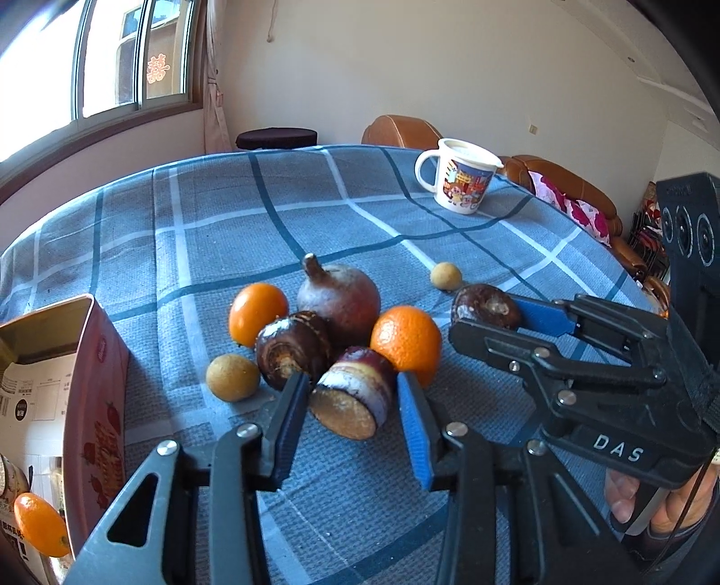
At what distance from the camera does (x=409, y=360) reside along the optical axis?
0.13 meters

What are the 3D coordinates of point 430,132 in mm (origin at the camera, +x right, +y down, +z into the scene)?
(395, -881, 1144)

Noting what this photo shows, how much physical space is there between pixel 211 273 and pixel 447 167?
0.33m

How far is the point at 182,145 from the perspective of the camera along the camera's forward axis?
1.42 metres

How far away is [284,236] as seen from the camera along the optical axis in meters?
0.26

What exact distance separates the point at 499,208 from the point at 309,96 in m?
2.17

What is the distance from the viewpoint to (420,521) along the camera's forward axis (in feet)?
0.32

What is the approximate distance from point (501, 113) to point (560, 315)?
272.0 cm

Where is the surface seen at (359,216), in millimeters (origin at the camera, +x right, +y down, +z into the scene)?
(8, -107, 309)

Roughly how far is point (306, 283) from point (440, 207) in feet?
1.02

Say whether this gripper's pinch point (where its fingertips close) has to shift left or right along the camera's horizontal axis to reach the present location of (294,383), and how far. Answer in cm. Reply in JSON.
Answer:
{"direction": "left", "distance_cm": 2.2}

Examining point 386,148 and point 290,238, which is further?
point 386,148

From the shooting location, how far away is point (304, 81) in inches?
65.05

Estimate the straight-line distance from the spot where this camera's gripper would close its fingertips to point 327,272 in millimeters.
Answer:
60

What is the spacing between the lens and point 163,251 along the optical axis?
8.27 inches

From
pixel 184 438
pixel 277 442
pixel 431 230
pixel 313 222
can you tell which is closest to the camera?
pixel 277 442

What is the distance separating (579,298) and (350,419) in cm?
15.3

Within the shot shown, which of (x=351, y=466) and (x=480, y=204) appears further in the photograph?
(x=480, y=204)

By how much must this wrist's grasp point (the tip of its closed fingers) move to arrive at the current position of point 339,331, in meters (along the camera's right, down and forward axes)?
(-0.007, -0.022, 0.014)

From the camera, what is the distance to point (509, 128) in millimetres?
1852

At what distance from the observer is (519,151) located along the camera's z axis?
6.591 ft

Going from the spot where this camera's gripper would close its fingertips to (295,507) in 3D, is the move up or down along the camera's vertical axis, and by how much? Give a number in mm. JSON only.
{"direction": "down", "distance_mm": 55}

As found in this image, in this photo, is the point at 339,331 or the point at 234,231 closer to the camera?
the point at 339,331

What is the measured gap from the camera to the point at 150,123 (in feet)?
3.29

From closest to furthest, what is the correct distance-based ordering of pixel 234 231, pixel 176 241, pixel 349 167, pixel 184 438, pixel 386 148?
pixel 184 438 < pixel 176 241 < pixel 234 231 < pixel 349 167 < pixel 386 148

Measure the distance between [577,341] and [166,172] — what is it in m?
0.49

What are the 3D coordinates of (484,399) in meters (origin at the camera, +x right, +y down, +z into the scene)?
(0.083, 0.057, 0.152)
